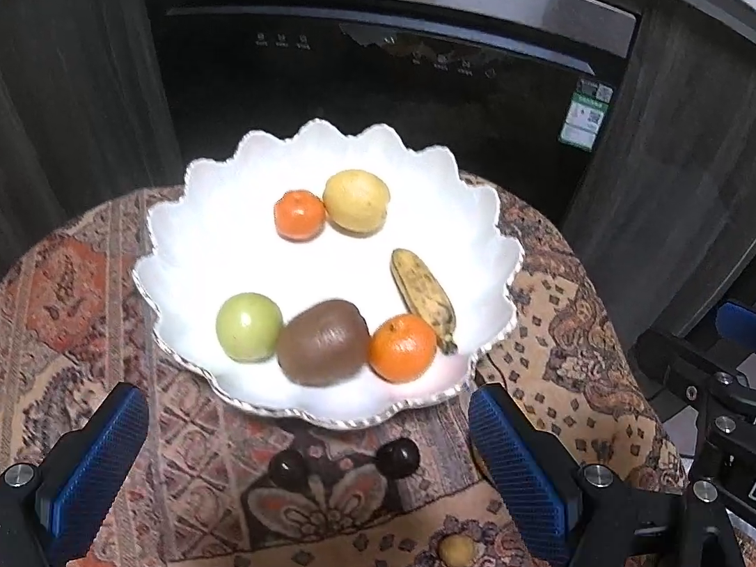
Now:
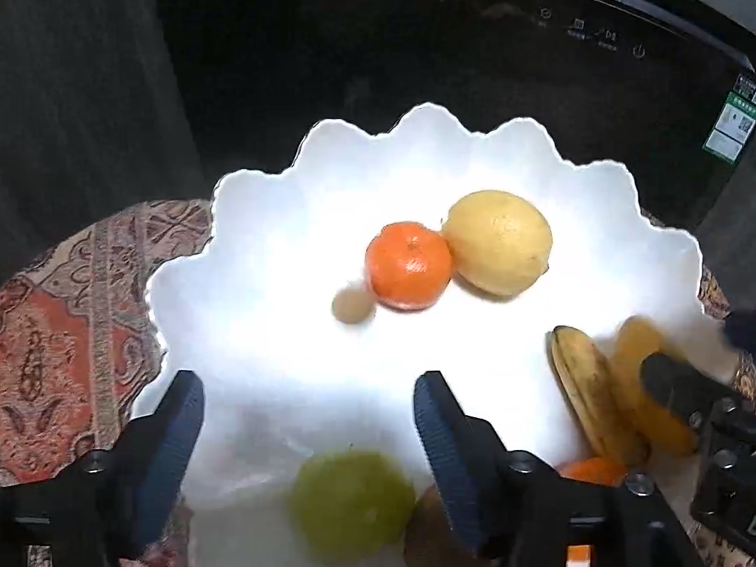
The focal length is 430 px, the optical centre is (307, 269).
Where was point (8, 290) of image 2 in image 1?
[49, 240]
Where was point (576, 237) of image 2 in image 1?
[417, 199]
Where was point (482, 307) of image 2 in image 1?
[349, 242]
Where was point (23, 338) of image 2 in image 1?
[60, 266]
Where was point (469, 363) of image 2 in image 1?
[336, 272]
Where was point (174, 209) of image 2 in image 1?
[164, 191]
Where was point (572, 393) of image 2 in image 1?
[400, 286]
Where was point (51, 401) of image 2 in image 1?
[78, 299]
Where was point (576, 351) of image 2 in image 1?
[402, 260]
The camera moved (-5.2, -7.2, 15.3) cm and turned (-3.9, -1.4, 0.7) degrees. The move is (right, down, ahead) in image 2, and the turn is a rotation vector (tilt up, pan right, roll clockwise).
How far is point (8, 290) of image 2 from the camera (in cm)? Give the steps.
In image 1: (49, 240)
Lens distortion: too large to triangulate
Depth by eye ~ 26.4 cm
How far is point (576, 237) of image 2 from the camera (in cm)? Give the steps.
In image 1: (417, 199)
Lens distortion: too large to triangulate
Depth by eye ~ 22.0 cm
